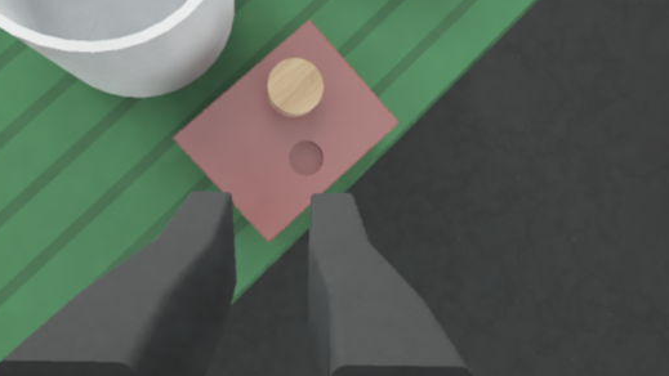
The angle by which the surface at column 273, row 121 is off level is 0°.
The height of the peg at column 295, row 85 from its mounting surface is 1.0cm.
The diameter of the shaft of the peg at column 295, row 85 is 2.1cm.
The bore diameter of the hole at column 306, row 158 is 1.4cm.
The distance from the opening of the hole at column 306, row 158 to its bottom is 0.4cm.
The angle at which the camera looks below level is 80°.
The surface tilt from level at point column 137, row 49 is 89°.
